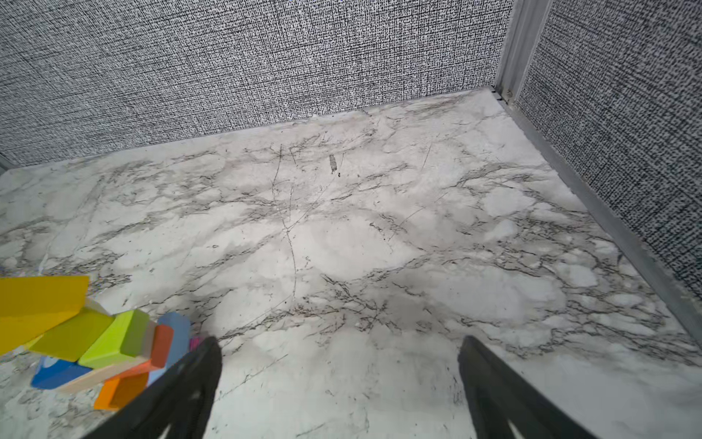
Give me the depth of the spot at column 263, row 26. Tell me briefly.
The spot at column 263, row 26 sits about 17.2 inches away.
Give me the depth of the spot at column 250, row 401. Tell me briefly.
The spot at column 250, row 401 sits about 8.4 inches away.
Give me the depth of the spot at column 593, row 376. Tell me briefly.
The spot at column 593, row 376 sits about 7.3 inches away.
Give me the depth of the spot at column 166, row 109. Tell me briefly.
The spot at column 166, row 109 sits about 21.3 inches away.
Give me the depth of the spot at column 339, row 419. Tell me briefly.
The spot at column 339, row 419 sits about 7.7 inches away.
